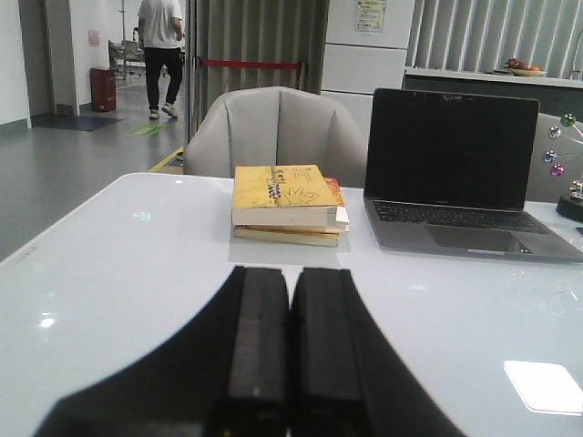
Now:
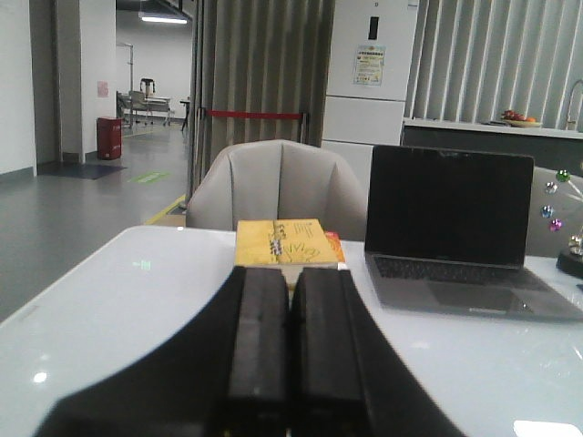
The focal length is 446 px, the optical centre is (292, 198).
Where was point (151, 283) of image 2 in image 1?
[149, 227]
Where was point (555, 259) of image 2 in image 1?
[555, 204]
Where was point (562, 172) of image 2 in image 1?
[567, 116]
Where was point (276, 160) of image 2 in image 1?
[274, 107]
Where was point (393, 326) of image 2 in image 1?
[392, 268]
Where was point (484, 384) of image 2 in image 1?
[481, 320]
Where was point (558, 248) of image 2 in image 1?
[559, 192]
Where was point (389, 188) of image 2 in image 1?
[390, 132]
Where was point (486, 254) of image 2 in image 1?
[487, 199]
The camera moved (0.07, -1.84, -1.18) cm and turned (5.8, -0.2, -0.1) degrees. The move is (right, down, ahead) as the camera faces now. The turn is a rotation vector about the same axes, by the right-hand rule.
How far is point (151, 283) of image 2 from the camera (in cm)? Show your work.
In image 1: (149, 227)
Lens distortion: small
Corrected for the turn = (149, 227) rotated by (-5.8, 0.2, 0.1) degrees = (149, 272)
Shift in y = 272 - 283 = -11 px
Pixels from centre = 272 - 198 = 74 px
Depth = (focal length * move down - pixels from centre * move ahead) / shift = (446 * (-1.84) - 74 * (-1.18)) / (-11) = (-820.64 - (-87.32)) / (-11) = -733.32 / (-11) = 66.7 cm
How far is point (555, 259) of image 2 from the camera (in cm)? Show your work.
In image 1: (555, 204)
Lens distortion: small
Corrected for the turn = (555, 204) rotated by (-5.8, 0.2, 0.1) degrees = (559, 250)
Shift in y = 250 - 259 = -9 px, too small to triangulate
Estimated depth ≈ 92.0 cm
